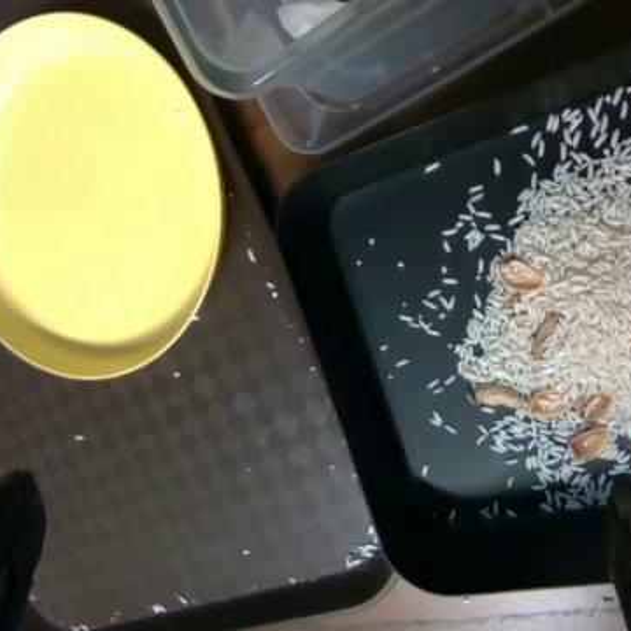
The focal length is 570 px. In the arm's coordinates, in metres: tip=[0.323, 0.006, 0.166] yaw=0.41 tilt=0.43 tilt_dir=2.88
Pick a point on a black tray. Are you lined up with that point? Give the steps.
Black tray: at (467, 553)
Going straight down, the gripper lands at: (447, 330)
Gap right in the image ≈ 0.015 m
Gap up in the image ≈ -0.101 m
Image right, in the arm's axes = (cos(yaw), sin(yaw)) = (cos(0.41), sin(0.41)) = (0.917, 0.399)
Image up, in the arm's axes = (-sin(yaw), cos(yaw)) = (-0.399, 0.917)
Move = gap right × image right + gap up × image up = 0.015 × (0.917, 0.399) + (-0.101) × (-0.399, 0.917) = (0.054, -0.087) m
New position = tip + move = (0.323, 0.006) + (0.054, -0.087) = (0.377, -0.081) m
Length of the move = √(0.054² + (-0.087)²) = 0.102 m
Lined up (within 0.02 m)? 0.102 ≥ 0.02, so no
